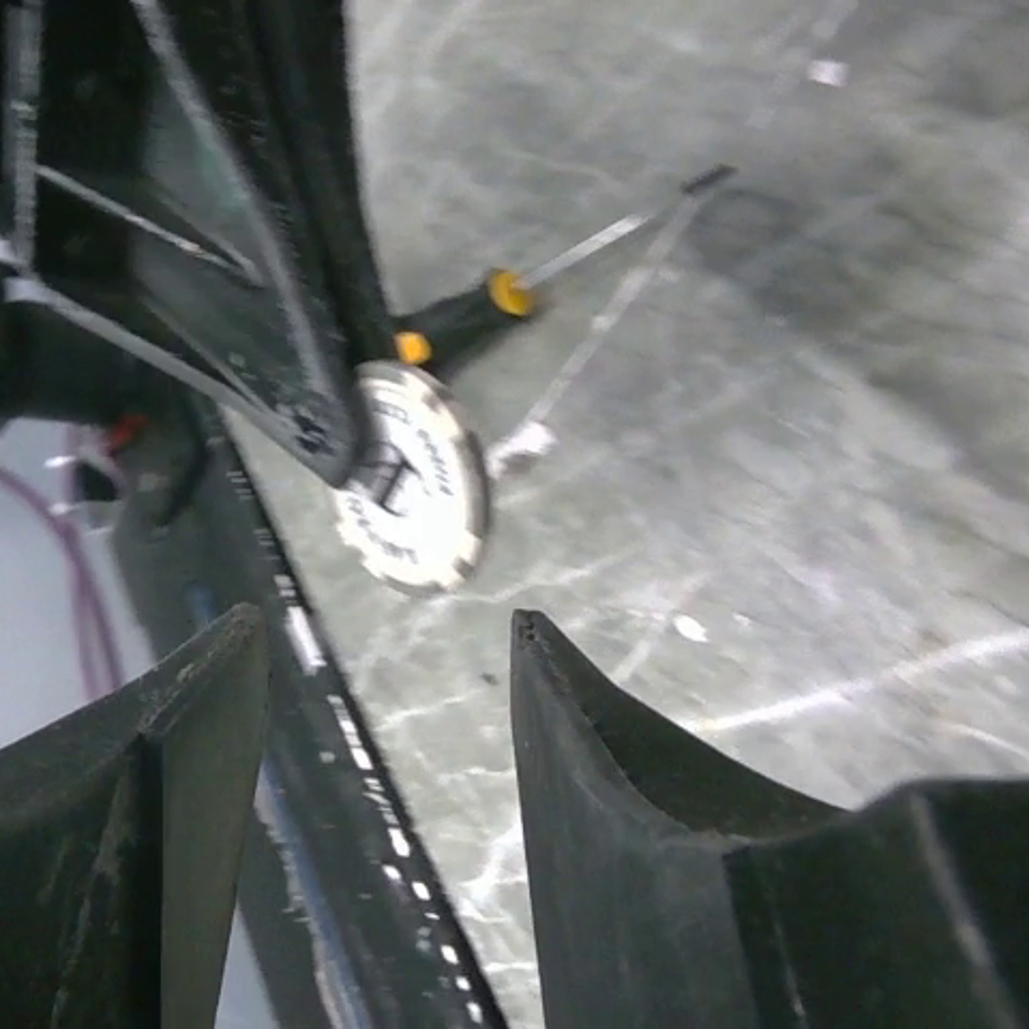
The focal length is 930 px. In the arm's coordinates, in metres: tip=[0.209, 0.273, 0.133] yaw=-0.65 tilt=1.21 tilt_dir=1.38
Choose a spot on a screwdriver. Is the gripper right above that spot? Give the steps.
Screwdriver: at (440, 337)
Spot straight below the gripper: (782, 624)
Gap right in the picture ≈ -0.104 m
Gap up in the picture ≈ 0.093 m
Picture right, in the arm's axes = (cos(yaw), sin(yaw)) = (cos(-0.65), sin(-0.65)) = (0.796, -0.605)
Picture up, in the arm's axes = (-sin(yaw), cos(yaw)) = (0.605, 0.796)
Move = gap right · picture right + gap up · picture up = -0.104 · (0.796, -0.605) + 0.093 · (0.605, 0.796) = (-0.027, 0.137) m
Target = tip + move = (0.209, 0.273) + (-0.027, 0.137) = (0.182, 0.410) m
Length of the move = √((-0.027)² + 0.137²) = 0.140 m
Lined up (within 0.02 m)? 0.140 ≥ 0.02, so no
